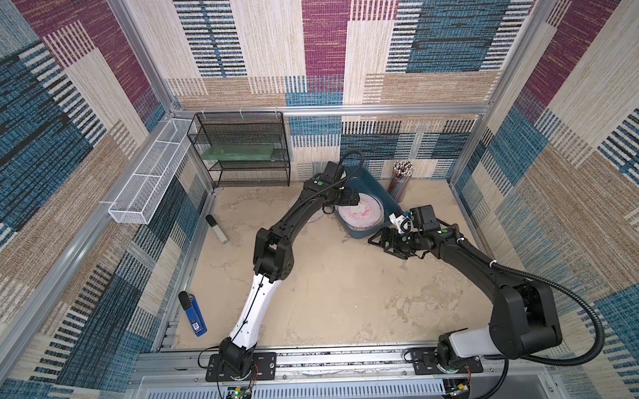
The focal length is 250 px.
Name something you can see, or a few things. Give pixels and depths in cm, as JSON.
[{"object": "black wire shelf rack", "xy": [231, 145], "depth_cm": 110.2}, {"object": "green board on shelf", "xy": [217, 152], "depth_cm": 99.7}, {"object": "blue handheld device", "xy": [188, 301], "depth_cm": 83.7}, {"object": "cup of colored pencils", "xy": [403, 169], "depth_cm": 102.4}]
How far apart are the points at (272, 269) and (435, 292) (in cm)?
59.8
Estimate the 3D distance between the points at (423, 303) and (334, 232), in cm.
41.7
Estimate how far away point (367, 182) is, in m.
1.190
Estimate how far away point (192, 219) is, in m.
1.101
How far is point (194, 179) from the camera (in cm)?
113.7
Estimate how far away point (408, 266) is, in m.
0.957
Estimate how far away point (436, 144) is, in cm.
111.8
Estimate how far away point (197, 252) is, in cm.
102.7
